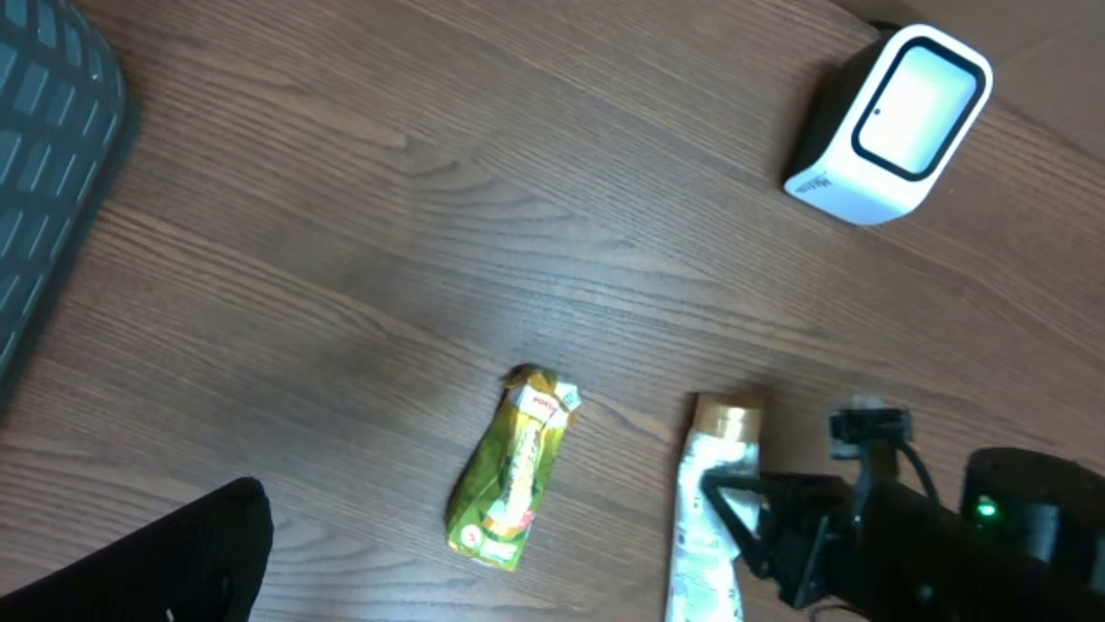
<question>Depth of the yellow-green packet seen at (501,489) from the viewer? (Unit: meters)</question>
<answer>About 0.38 m.</answer>
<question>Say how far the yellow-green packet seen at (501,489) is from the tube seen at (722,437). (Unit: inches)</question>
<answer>I get 7 in.</answer>
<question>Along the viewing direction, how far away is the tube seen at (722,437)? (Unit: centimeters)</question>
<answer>It's roughly 43 cm from the lens.</answer>
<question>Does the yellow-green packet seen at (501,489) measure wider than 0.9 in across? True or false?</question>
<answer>true</answer>
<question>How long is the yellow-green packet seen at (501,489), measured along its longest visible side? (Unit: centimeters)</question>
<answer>Somewhere around 14 cm.</answer>
